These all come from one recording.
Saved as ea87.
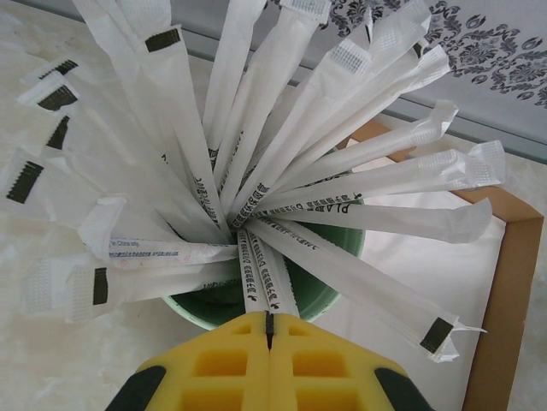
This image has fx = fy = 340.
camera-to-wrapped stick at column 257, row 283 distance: 0.14 m
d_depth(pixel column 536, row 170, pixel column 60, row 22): 0.10 m
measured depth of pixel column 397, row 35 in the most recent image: 0.11 m
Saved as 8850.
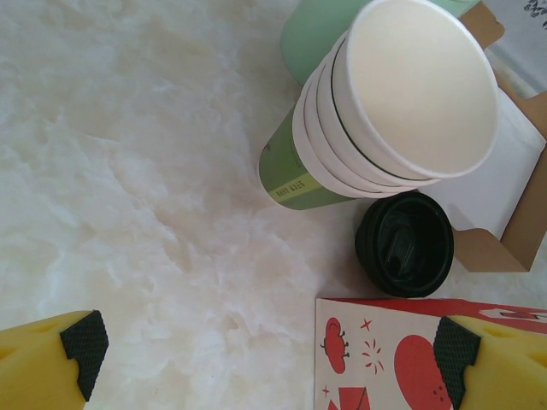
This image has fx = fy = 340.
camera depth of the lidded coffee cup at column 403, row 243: 0.30 m
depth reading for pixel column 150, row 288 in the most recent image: 0.24 m
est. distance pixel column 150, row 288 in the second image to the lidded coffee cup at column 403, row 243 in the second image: 0.21 m
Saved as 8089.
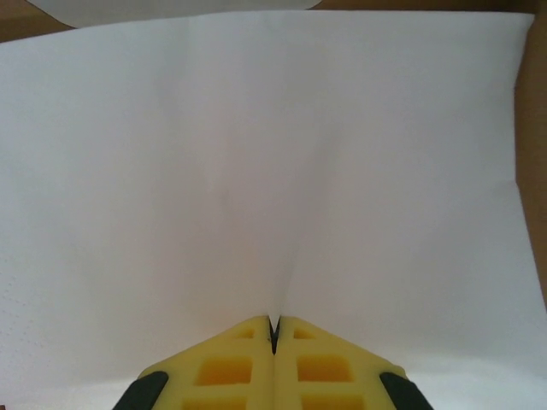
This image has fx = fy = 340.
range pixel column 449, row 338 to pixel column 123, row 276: 0.12 m
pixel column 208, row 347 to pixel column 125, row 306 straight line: 0.06 m
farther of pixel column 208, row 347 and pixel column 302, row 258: Pixel column 302, row 258
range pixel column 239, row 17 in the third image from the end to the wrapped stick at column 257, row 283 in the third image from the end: 0.10 m
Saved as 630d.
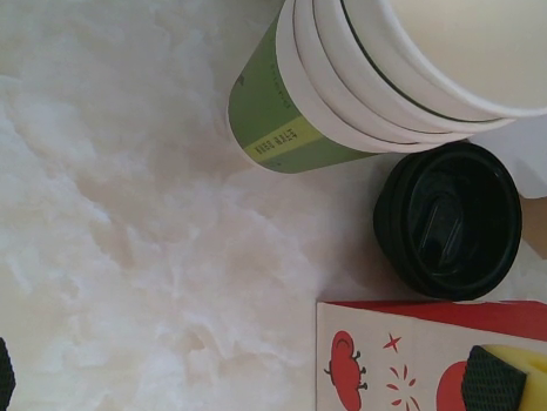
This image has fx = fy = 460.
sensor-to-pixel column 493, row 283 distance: 0.28 m
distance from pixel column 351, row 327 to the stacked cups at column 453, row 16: 0.15 m
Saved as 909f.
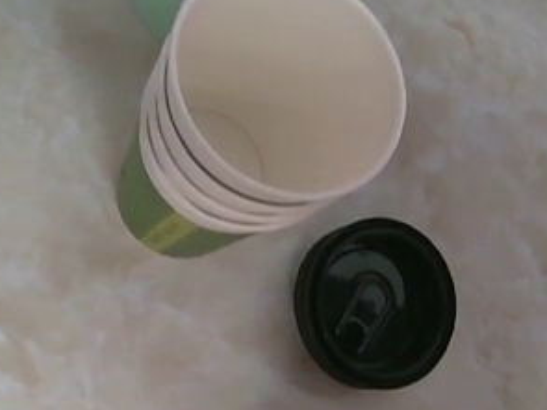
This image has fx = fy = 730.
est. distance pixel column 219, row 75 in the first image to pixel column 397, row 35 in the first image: 0.06 m
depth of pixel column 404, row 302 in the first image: 0.11 m
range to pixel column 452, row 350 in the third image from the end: 0.12 m
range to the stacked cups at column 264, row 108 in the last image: 0.33 m
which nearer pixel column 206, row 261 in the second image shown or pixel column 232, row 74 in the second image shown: Pixel column 206, row 261 in the second image shown
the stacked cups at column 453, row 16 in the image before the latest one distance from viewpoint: 0.18 m
